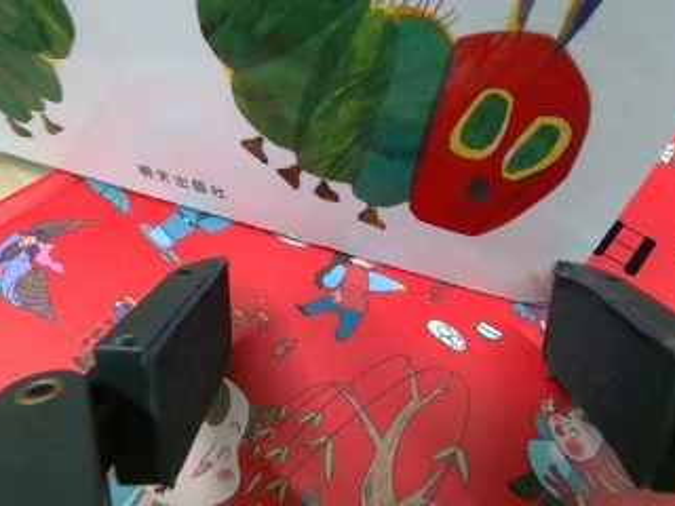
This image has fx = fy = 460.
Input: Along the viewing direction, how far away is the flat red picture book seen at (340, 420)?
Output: The depth is 9.5 cm.
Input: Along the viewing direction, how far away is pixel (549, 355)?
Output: The depth is 9.9 cm.
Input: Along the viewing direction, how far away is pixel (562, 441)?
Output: The depth is 9.2 cm.
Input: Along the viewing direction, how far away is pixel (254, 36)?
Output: The depth is 7.4 cm.
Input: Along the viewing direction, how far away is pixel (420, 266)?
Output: The depth is 11.0 cm.
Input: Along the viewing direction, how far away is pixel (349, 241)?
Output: The depth is 11.2 cm.
